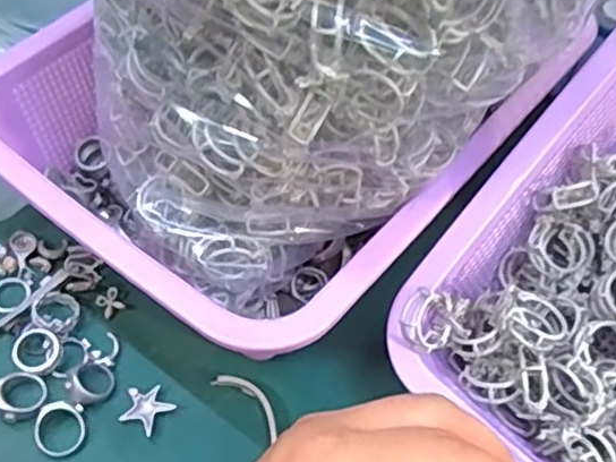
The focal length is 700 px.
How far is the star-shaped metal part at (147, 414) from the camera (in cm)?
33.9
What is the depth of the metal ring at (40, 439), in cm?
33.0
